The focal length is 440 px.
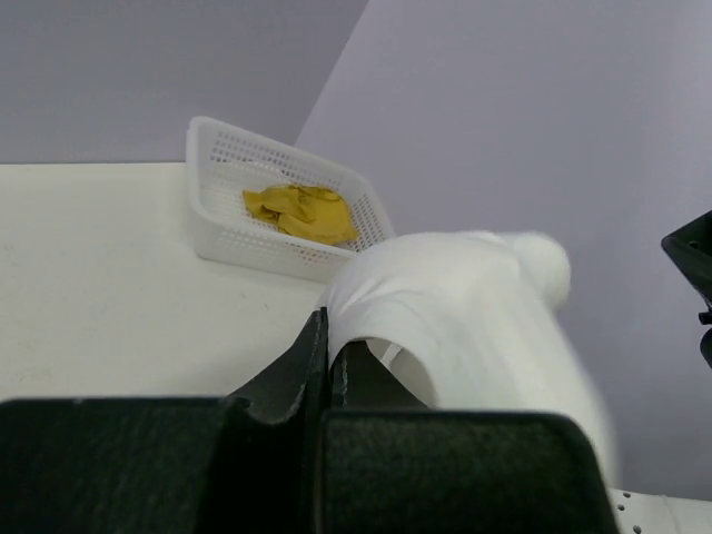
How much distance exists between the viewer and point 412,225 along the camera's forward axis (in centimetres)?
82.3

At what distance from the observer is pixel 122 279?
1.763 feet

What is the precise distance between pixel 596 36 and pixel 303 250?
503mm

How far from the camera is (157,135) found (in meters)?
0.698

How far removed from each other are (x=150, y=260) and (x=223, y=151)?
0.851 ft

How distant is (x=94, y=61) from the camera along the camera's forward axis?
550 millimetres

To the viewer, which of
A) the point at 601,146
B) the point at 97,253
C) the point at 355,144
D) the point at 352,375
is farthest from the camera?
the point at 355,144

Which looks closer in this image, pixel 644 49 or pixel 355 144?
pixel 644 49

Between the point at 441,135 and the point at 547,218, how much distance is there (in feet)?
0.750

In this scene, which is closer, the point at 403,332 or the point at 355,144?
the point at 403,332

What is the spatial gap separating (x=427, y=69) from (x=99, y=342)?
2.110 feet

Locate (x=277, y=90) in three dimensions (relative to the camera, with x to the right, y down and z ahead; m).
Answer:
(-0.142, -0.331, 0.801)

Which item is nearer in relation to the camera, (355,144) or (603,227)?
(603,227)

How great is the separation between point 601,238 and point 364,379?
2.179 feet

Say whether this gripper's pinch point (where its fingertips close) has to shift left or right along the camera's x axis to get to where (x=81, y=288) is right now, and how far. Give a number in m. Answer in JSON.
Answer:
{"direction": "left", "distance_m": 0.310}

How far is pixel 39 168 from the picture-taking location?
1.935 ft

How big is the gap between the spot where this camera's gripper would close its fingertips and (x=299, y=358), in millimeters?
49

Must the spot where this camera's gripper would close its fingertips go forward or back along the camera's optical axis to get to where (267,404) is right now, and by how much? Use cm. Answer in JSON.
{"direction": "back", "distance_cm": 7.5}

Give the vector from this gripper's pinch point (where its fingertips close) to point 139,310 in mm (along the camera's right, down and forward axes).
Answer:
(-251, 32, 369)

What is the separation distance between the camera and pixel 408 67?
2.498ft

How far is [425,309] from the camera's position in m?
0.135

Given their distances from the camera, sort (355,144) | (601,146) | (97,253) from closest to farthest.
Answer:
(97,253) < (601,146) < (355,144)

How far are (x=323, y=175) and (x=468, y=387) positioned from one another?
2.443ft

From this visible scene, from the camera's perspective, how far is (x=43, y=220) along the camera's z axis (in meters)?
0.536

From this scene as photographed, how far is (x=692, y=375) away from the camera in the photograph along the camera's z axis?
1.992ft

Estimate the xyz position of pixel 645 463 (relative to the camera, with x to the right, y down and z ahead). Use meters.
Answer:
(0.454, 0.301, 0.670)

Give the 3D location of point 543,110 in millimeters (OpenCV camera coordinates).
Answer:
(284, -239, 649)
